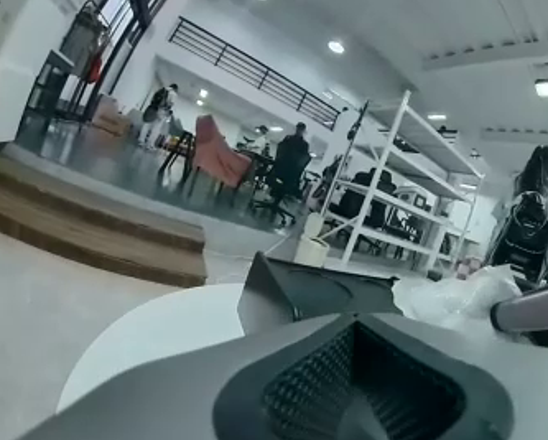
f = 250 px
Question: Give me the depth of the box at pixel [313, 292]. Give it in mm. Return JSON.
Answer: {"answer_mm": 277}

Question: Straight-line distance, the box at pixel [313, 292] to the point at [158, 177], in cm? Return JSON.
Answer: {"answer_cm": 315.0}

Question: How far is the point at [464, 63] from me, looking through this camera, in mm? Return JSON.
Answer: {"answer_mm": 1798}

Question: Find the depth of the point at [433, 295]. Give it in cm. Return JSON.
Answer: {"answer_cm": 18.7}

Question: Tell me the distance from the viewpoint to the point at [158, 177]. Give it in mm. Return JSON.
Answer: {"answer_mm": 3031}

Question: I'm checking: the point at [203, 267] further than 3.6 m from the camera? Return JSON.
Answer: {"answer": false}

